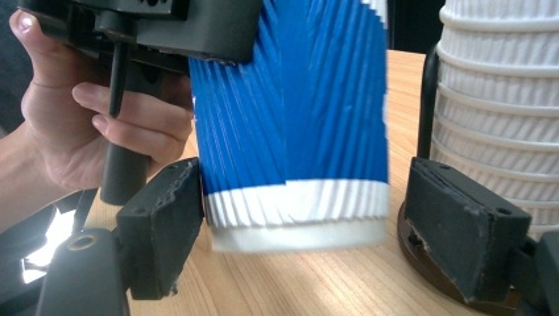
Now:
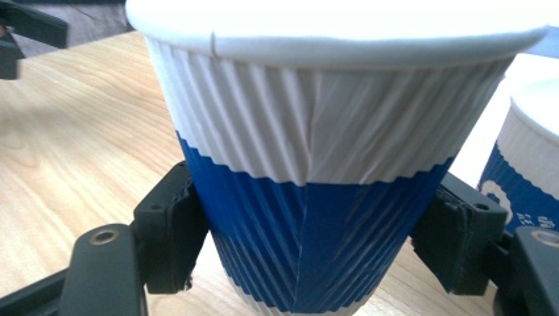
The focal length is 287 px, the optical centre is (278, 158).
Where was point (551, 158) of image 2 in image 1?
out of view
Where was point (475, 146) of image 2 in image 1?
out of view
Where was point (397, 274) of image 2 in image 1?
out of view
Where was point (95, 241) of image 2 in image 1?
on the gripper
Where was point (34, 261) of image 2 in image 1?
out of view
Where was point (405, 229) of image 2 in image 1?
on the gripper
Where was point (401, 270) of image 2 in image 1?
out of view
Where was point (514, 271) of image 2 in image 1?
on the gripper
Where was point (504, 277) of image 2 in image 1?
on the gripper
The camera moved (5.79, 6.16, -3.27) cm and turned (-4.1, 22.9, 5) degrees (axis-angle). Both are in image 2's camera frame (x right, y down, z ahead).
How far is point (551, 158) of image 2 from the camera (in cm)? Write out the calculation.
Match in image 1: out of view, so can't triangulate
Depth by eye ≈ 10.3 cm
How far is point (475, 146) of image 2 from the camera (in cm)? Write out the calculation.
Match in image 1: out of view, so can't triangulate
Depth by eye ≈ 23.9 cm
